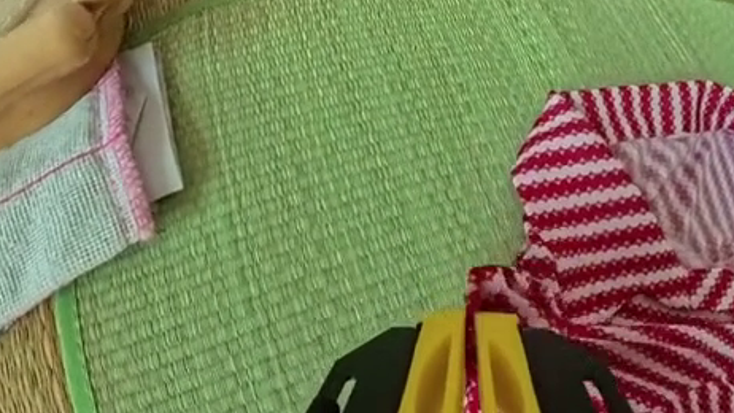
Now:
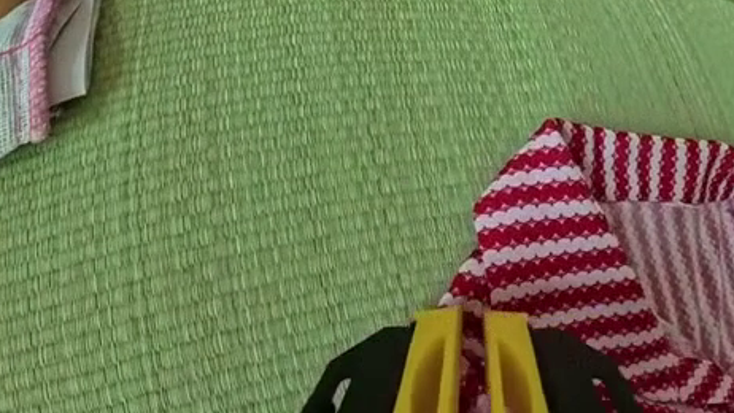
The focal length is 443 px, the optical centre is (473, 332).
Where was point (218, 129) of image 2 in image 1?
[316, 210]
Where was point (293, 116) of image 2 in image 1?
[380, 191]
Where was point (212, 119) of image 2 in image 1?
[308, 201]
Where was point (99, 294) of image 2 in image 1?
[238, 373]
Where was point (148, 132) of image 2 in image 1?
[251, 220]
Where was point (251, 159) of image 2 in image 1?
[353, 235]
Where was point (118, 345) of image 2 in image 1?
out of view
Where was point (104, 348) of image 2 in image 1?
out of view
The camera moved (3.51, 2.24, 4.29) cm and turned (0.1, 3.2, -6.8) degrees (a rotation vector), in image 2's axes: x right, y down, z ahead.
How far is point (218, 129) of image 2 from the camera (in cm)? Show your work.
Match in image 1: (316, 210)
Lens distortion: too large to triangulate
Estimated depth ≈ 18.6 cm
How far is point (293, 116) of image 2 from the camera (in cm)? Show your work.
Match in image 1: (380, 191)
Lens distortion: too large to triangulate
Estimated depth ≈ 20.1 cm
